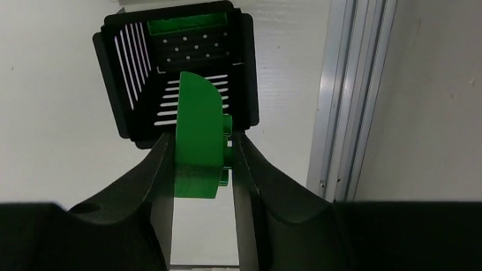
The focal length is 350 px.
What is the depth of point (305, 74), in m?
0.308
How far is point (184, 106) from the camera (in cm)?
14.6
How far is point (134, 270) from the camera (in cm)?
5.9
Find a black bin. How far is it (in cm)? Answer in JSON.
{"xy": [117, 80], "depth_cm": 20.3}
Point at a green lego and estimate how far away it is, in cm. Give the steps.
Position in the image: (195, 120)
Edges: (202, 198), (205, 79)
Size in pixels = sqrt((205 - 202)^2 + (198 - 79)^2) = 119 px
Actual size ≈ 5.1 cm
Depth = focal length * actual size / size in pixels = 350 * 5.1 / 119 = 15.0 cm
